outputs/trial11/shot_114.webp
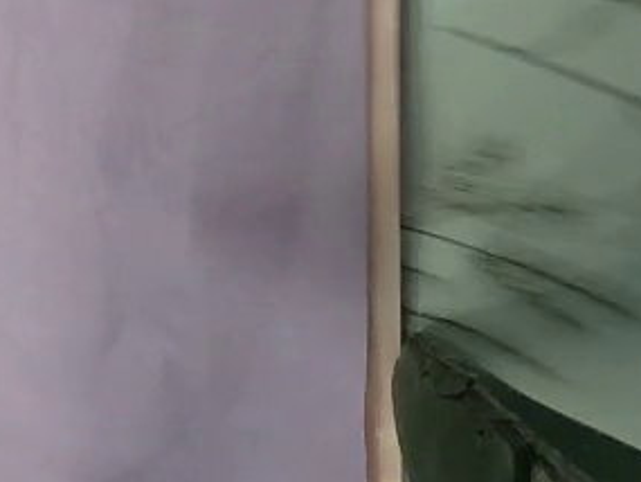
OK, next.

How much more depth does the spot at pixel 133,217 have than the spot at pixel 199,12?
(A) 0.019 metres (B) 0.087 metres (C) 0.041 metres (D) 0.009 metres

C

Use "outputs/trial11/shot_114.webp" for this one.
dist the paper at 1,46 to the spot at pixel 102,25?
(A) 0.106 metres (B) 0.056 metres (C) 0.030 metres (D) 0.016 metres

C

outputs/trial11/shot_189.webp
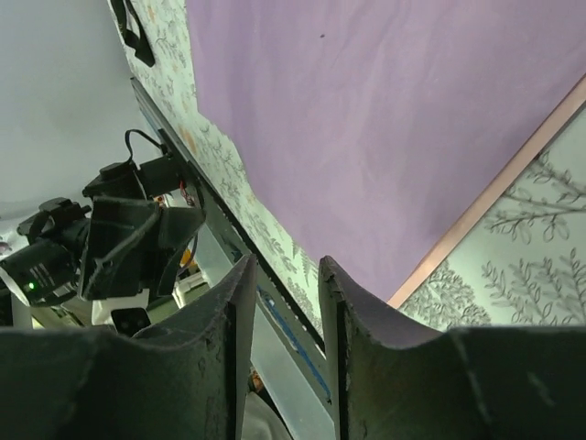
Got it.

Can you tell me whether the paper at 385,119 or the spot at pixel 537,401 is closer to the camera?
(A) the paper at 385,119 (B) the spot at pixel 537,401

B

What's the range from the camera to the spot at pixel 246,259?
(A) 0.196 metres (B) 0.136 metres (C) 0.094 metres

B

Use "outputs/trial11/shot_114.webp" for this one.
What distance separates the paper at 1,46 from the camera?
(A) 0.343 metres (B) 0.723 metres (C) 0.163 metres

C

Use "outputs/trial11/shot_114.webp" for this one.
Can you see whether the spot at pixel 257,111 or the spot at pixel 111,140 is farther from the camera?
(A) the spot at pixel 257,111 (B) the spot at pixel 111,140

B

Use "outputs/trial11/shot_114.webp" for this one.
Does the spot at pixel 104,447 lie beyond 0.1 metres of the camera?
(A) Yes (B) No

A

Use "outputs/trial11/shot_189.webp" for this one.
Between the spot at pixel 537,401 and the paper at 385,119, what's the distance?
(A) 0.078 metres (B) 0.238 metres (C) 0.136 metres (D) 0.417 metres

C

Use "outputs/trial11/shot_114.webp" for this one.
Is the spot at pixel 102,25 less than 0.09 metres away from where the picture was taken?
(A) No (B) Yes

A

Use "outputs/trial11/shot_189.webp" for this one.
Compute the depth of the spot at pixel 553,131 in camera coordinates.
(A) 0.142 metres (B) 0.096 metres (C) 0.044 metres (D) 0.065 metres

B

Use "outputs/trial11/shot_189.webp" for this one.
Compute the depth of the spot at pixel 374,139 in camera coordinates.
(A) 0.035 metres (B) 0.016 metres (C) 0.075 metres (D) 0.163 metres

D

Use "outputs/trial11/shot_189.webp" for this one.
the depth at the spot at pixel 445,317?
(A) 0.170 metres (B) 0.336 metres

A

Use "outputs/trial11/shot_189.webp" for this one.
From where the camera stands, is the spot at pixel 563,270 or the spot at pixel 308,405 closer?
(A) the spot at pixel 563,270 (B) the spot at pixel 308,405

A

